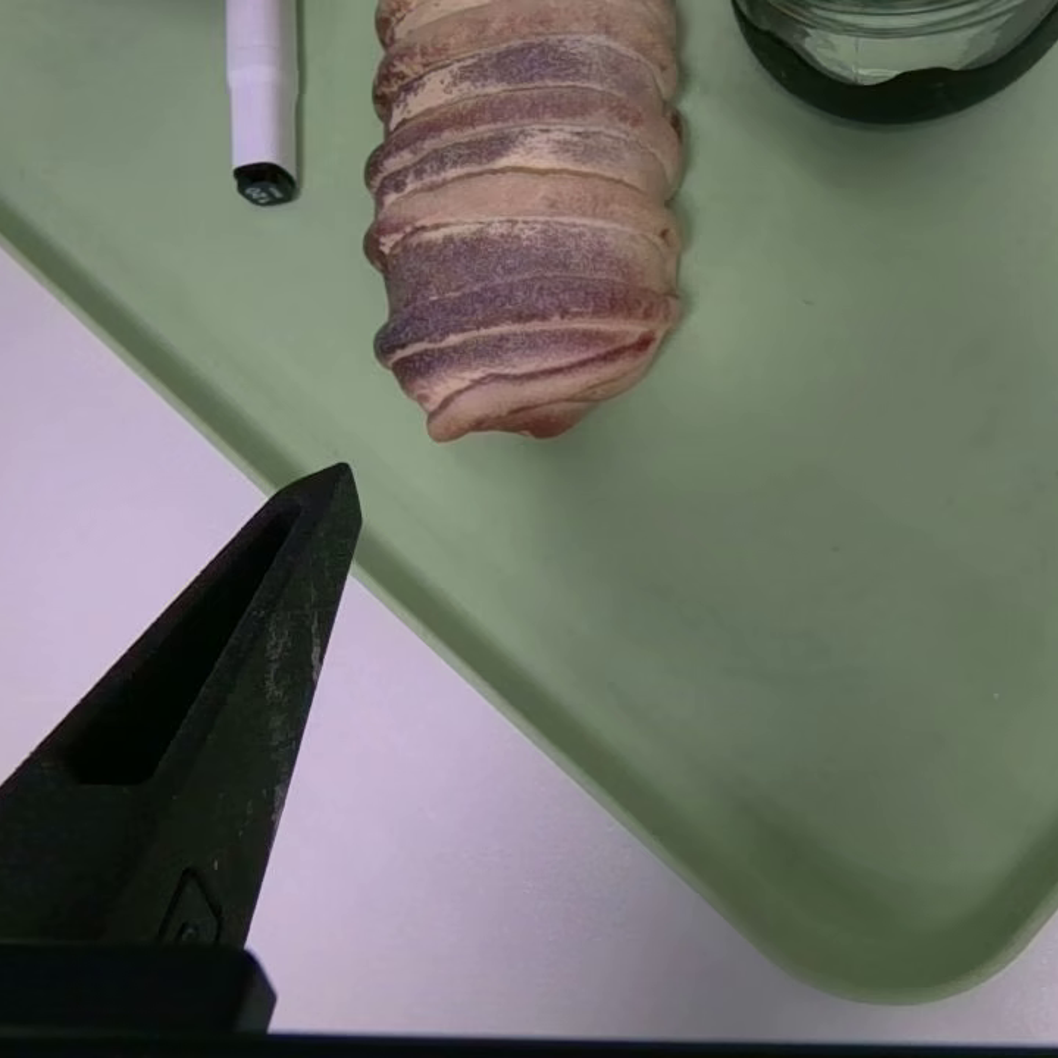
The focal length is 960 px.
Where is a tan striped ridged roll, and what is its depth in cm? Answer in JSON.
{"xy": [528, 156], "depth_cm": 18.6}
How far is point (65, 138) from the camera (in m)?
0.270
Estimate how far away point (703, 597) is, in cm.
21.2
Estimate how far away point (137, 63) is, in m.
0.267
